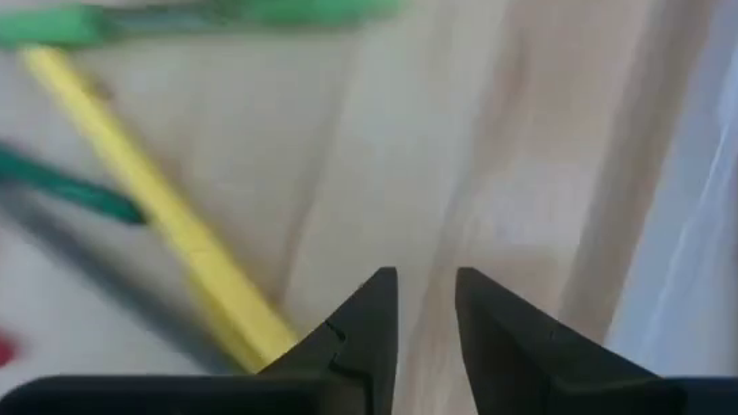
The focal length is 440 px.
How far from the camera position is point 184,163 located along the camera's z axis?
0.145m

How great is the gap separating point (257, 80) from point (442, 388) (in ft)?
0.380

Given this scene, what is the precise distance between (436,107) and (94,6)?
0.380ft

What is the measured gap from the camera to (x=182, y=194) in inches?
5.70

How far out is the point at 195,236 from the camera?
13.8 cm

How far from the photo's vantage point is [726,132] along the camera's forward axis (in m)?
0.135

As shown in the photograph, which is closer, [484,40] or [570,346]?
[570,346]

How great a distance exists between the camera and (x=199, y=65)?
5.74 inches

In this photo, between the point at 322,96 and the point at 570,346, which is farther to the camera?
the point at 322,96

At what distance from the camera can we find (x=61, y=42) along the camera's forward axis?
144mm

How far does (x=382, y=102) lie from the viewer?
0.142m

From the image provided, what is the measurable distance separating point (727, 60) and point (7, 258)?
243 millimetres

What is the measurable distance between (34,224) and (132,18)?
0.245ft

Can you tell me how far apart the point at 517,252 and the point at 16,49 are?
176 mm

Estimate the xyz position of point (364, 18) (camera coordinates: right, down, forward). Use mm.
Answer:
(-1, -61, 143)

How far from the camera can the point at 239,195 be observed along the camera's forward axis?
14.4 centimetres

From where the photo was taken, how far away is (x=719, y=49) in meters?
0.136

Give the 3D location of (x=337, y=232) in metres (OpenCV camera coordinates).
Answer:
(-0.010, 0.008, 0.142)

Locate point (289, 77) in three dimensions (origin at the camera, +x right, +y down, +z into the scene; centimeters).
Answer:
(-2.6, -4.2, 14.4)

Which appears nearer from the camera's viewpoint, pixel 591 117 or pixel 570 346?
pixel 570 346
